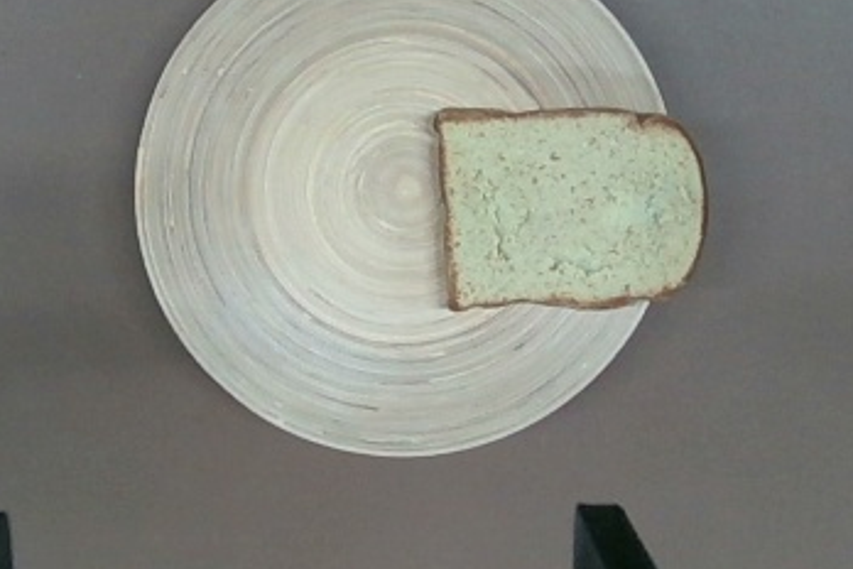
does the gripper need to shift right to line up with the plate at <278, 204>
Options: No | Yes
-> No
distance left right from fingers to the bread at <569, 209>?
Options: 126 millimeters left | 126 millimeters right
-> 126 millimeters right
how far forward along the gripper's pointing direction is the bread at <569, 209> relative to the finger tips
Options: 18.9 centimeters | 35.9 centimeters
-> 35.9 centimeters
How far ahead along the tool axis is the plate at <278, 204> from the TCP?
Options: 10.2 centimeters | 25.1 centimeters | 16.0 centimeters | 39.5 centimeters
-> 39.5 centimeters
